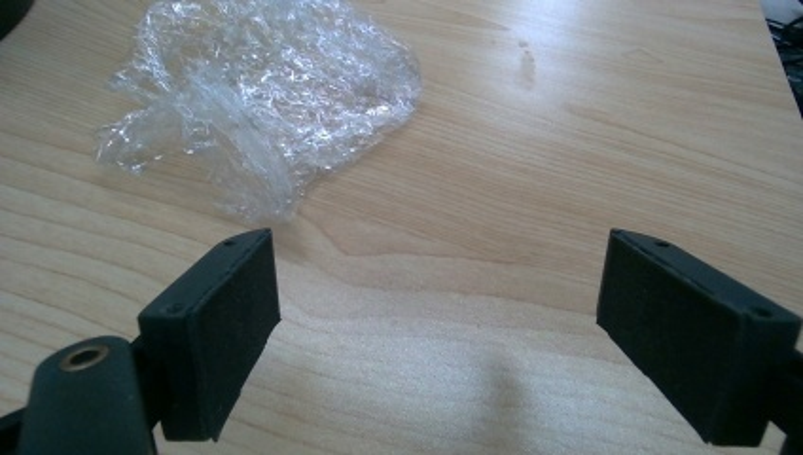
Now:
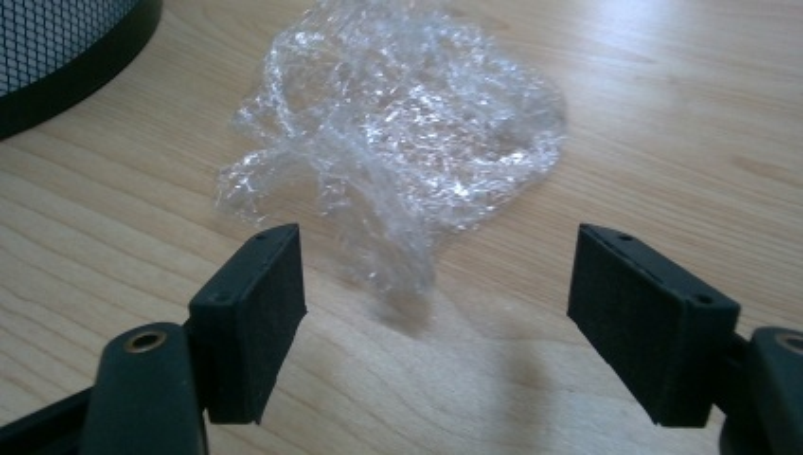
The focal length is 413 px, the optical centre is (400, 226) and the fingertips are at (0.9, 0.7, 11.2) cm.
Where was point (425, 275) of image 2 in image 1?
[289, 205]
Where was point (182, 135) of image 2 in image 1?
[65, 103]
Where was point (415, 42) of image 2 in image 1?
[285, 10]
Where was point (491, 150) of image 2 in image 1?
[358, 104]
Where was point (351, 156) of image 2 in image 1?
[227, 112]
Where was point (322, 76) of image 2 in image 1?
[199, 42]
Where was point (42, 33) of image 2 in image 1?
out of view
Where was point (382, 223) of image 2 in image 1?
[256, 169]
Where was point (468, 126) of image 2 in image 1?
[336, 83]
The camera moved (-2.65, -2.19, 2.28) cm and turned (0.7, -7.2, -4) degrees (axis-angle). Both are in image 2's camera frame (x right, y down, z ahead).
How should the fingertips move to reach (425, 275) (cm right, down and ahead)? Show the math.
Match in image 1: (289, 205)
Lens distortion: small
With the camera's turn undone = (289, 205) rotated by (-0.7, 7.2, 4) degrees = (345, 205)
Disparity in x = 345 - 425 = -80 px
Pixels from centre = 345 - 400 = -55 px
Depth = (focal length × move right - pixels from centre × move ahead) / disparity = (413 × (-2.65) - (-55) × 2.28) / (-80) = (-1094.45 - (-125.4)) / (-80) = -969.05 / (-80) = 12.1 cm
Right of the camera = (x - centre x) × depth / focal length = (425 - 400) × 12.1 / 413 = 0.7 cm
Down from the camera = (y - centre y) × depth / focal length = (275 - 226) × 12.1 / 413 = 1.4 cm
From the fingertips = (right, down, depth) - fingertips = (0.7, 1.4, 12.1) - (0.9, 0.7, 11.2) = (-0.2, 0.7, 0.9) cm
Would closing now pinch that exact spot? maybe
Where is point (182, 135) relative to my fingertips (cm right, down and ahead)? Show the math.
Match in image 1: (65, 103)
Lens distortion: small
With the camera's turn undone = (65, 103) rotated by (-0.7, 7.2, 4) degrees = (152, 99)
Disparity in y = 99 - 135 = -36 px
Pixels from centre = 99 - 226 = -127 px
Depth = (focal length × move down - pixels from centre × move ahead) / disparity = (413 × (-2.19) - (-127) × 2.28) / (-36) = (-904.47 - (-289.56)) / (-36) = -614.91 / (-36) = 17.1 cm
Right of the camera = (x - centre x) × depth / focal length = (182 - 400) × 17.1 / 413 = -9.0 cm
Down from the camera = (y - centre y) × depth / focal length = (135 - 226) × 17.1 / 413 = -3.8 cm
From the fingertips = (right, down, depth) - fingertips = (-9.0, -3.8, 17.1) - (0.9, 0.7, 11.2) = (-9.9, -4.5, 5.9) cm
Would closing now pinch that exact spot? no
